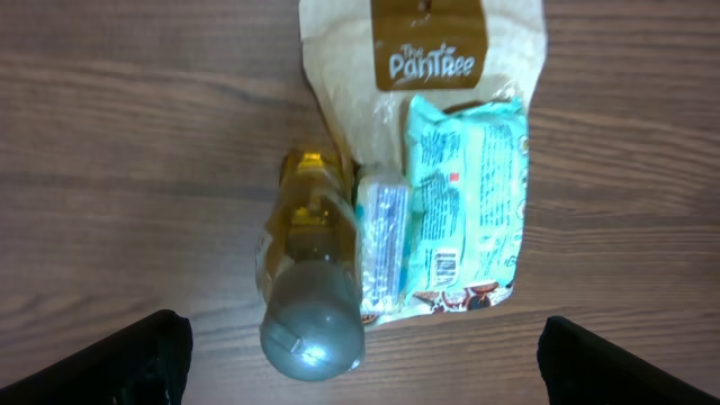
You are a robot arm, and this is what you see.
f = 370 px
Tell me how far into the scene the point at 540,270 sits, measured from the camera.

30.8 centimetres

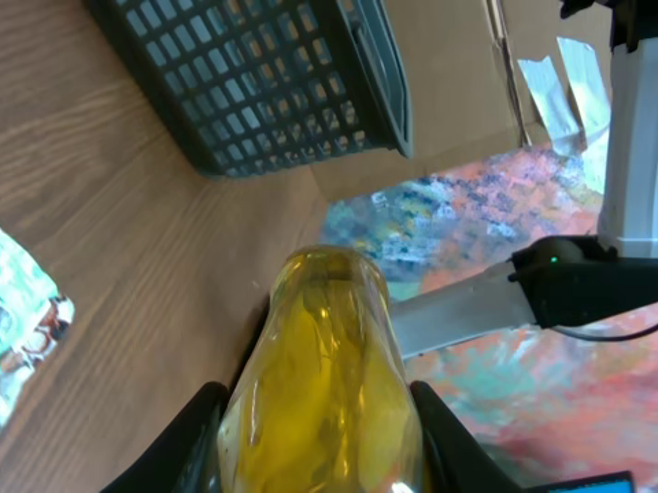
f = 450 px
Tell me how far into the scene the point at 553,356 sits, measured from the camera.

126.7 centimetres

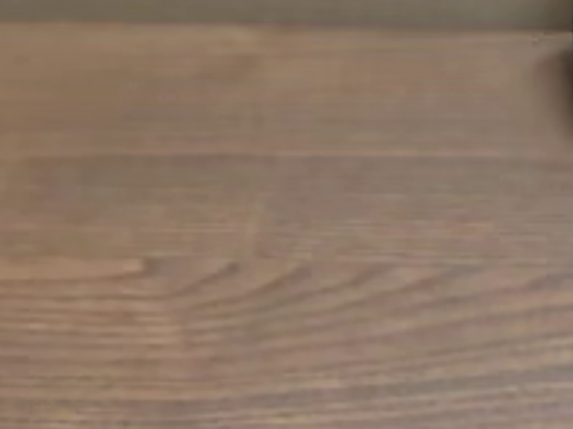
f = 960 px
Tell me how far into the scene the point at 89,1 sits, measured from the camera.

65.4 centimetres

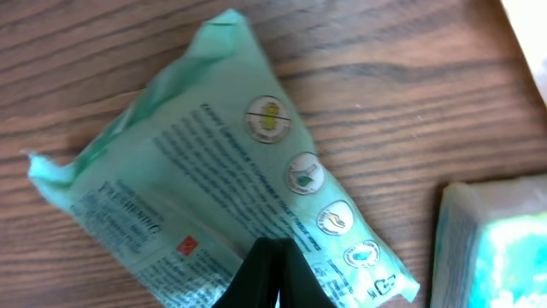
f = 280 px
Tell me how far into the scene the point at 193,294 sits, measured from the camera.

9.0 centimetres

